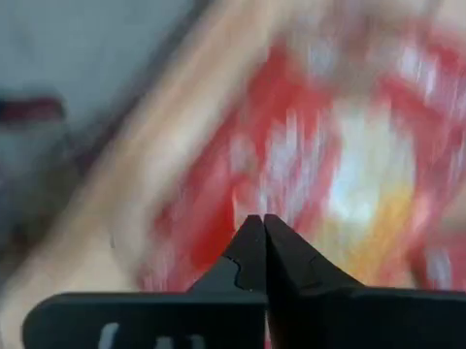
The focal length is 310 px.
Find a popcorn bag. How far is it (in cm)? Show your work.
Pixel: (400, 132)
Opposite edges: (227, 113), (415, 239)
Apparent size = sqrt((415 - 227)**2 + (239 - 113)**2) = 226 px
Physical size ~ 14.2 cm
Depth = focal length * physical size / apparent size = 310 * 14.2 / 226 = 19.5 cm
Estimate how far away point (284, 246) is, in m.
0.08
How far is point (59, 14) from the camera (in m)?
1.14
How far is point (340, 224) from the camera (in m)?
0.19
